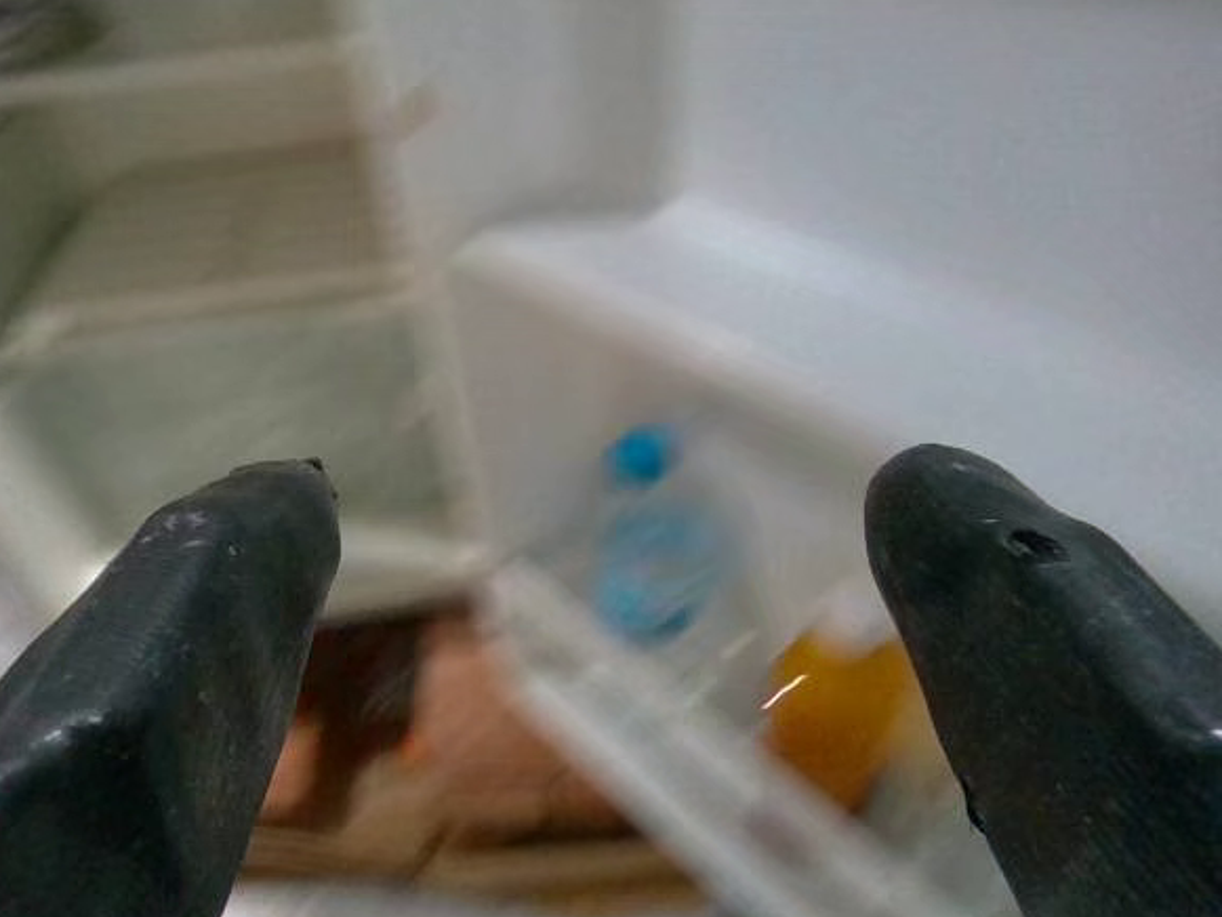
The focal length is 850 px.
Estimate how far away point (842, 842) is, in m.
0.392
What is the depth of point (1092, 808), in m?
0.065
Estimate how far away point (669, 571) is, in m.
0.458
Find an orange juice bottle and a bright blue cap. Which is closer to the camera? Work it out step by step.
Orange juice bottle: at (840, 686), depth ≈ 37.3 cm
Bright blue cap: at (640, 457), depth ≈ 42.8 cm
Comparison: 37.3 < 42.8
Answer: orange juice bottle
